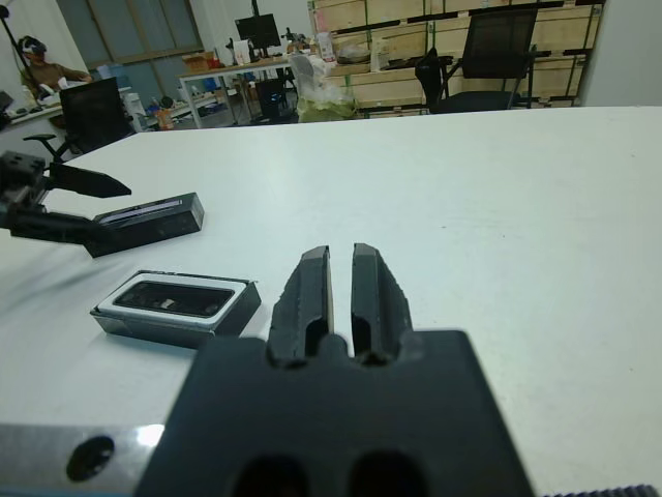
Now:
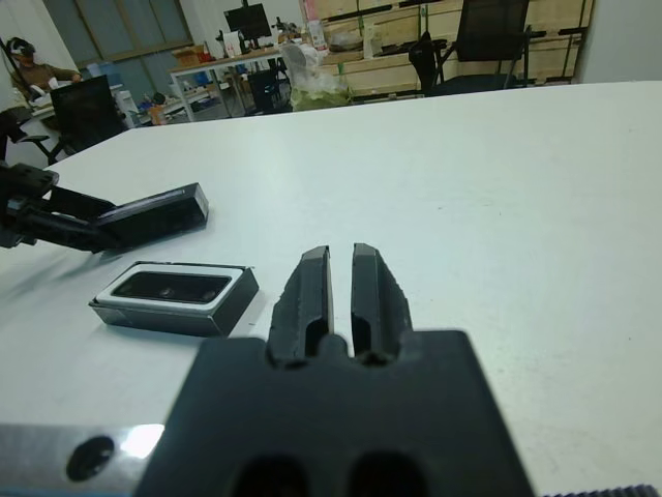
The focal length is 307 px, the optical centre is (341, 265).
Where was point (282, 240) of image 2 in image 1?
[286, 253]
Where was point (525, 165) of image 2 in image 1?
[529, 187]
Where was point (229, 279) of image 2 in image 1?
[232, 292]
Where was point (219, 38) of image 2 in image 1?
[229, 46]
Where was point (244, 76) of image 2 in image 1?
[252, 83]
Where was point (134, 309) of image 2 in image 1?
[136, 319]
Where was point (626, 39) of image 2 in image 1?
[630, 61]
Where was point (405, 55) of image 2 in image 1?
[412, 70]
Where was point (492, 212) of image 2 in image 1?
[496, 234]
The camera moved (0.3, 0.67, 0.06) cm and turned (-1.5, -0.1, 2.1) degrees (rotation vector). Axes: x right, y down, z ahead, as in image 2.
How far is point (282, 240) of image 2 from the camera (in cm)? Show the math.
Same point in image 1: (286, 253)
Lens distortion: small
With the camera's turn undone = (286, 253) rotated by (1.5, 0.1, -2.1) degrees = (286, 247)
Shift in y = 247 - 240 = 7 px, too small to triangulate
Depth by eye ≈ 28.0 cm
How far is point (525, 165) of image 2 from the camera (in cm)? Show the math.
Same point in image 1: (529, 187)
Lens distortion: small
With the camera's turn undone = (529, 187) rotated by (1.5, 0.1, -2.1) degrees = (528, 171)
Shift in y = 171 - 165 = 6 px, too small to triangulate
Depth by eye ≈ 31.6 cm
